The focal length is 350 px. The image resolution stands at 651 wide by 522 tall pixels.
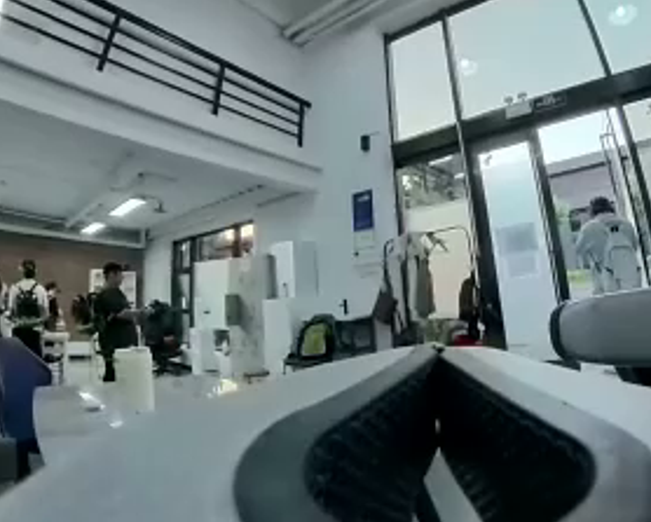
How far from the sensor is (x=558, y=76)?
2.70 m

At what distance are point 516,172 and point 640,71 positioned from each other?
164.5 centimetres

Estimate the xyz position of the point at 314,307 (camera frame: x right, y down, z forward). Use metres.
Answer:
(-0.132, 0.566, 4.445)

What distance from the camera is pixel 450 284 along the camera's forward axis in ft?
11.14

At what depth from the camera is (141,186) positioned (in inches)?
200.22

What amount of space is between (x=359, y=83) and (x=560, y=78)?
259.8 cm

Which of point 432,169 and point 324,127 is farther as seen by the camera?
point 324,127

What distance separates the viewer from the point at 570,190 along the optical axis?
2.83 meters

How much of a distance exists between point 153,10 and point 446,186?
3.83 metres

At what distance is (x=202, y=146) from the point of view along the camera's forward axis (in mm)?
3534

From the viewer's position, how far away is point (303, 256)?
14.760ft

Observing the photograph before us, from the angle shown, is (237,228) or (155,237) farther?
(155,237)

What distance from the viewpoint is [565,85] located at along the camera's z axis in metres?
2.66

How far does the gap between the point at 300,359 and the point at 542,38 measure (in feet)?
13.86

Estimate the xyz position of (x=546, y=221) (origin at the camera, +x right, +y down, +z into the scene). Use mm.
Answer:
(2059, -305, 2885)

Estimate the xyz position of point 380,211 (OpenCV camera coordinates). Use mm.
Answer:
(615, -553, 4011)

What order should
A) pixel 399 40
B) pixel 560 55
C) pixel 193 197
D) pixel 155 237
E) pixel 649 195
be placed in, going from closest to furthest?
pixel 649 195
pixel 560 55
pixel 399 40
pixel 193 197
pixel 155 237

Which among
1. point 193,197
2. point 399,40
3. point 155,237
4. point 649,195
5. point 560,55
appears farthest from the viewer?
point 155,237

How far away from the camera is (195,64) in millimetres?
3498

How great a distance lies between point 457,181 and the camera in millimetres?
3554

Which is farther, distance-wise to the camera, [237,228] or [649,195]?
[237,228]

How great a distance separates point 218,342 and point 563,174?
548.1cm

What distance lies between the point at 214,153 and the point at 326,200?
1.52 meters
